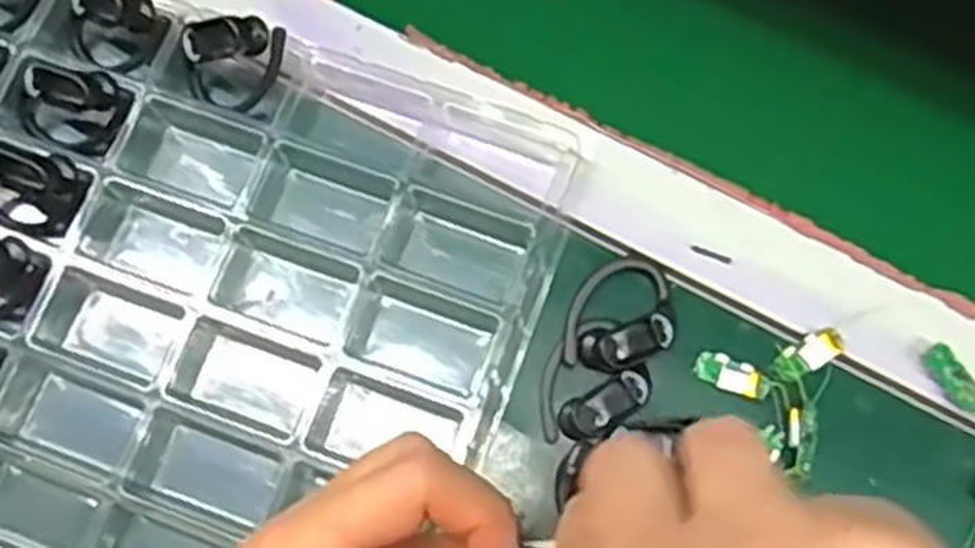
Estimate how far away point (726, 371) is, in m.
0.378
